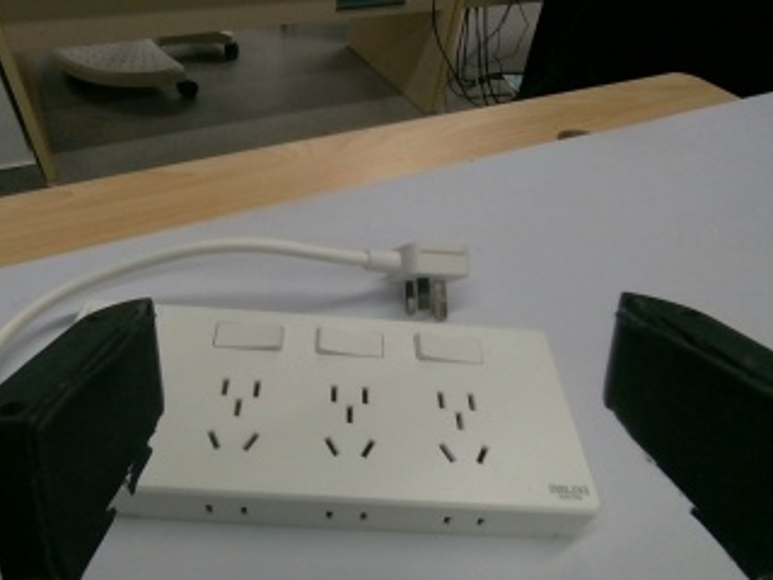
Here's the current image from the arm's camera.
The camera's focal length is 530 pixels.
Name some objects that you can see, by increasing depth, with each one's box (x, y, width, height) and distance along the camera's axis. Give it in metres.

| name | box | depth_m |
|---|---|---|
| white power strip | [116, 307, 483, 227] | 0.204 |
| black cable | [457, 10, 21, 96] | 1.790 |

